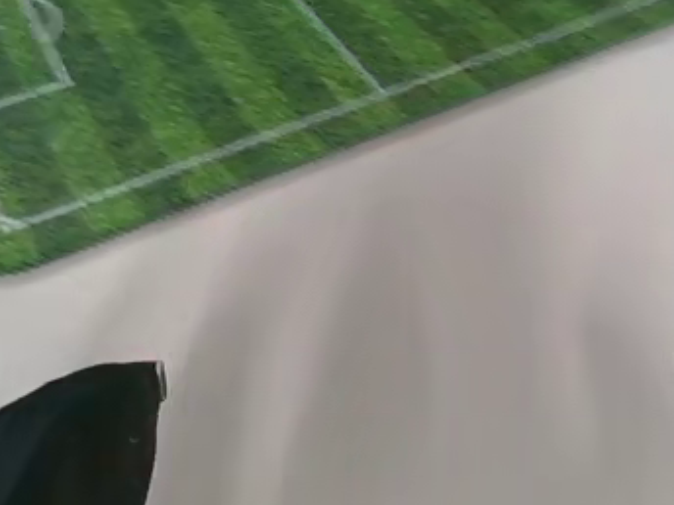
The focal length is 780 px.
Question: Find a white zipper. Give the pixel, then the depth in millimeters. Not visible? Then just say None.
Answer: None

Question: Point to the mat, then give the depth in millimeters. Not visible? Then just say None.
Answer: x=230, y=30, 229mm

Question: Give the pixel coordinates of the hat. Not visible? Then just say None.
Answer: None

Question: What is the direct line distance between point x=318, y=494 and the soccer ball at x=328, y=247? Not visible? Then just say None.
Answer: None

